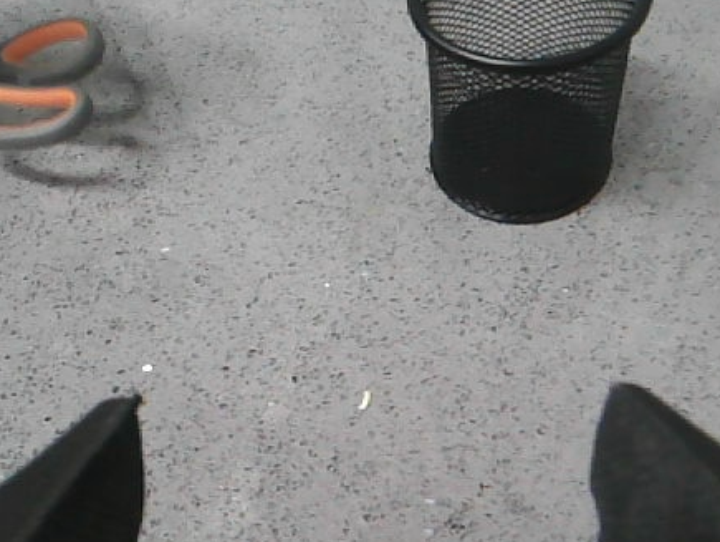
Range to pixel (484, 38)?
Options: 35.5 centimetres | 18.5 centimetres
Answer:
35.5 centimetres
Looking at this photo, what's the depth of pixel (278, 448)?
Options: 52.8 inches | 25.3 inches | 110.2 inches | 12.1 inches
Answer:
12.1 inches
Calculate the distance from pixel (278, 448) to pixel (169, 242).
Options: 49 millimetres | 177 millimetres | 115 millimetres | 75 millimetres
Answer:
115 millimetres
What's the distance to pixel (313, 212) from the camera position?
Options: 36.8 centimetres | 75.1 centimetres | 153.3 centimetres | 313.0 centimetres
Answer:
36.8 centimetres
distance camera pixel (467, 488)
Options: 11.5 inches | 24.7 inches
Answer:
11.5 inches
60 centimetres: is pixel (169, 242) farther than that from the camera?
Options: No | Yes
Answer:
No
